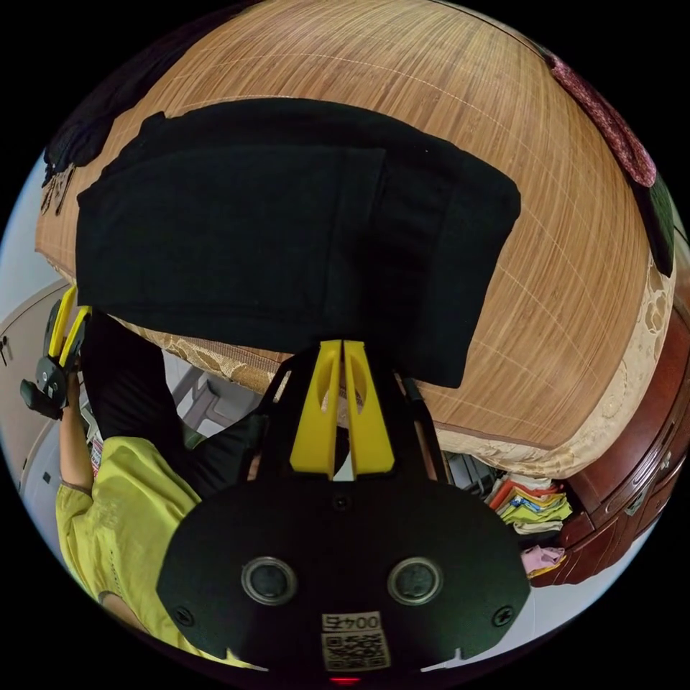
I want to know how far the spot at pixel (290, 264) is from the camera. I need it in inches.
~6.9 in

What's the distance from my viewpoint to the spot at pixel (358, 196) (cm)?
~14.2 cm

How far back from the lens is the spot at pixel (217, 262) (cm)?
~17.0 cm

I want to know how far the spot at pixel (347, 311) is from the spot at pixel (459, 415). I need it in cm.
~25.1 cm

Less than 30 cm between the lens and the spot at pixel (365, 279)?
yes

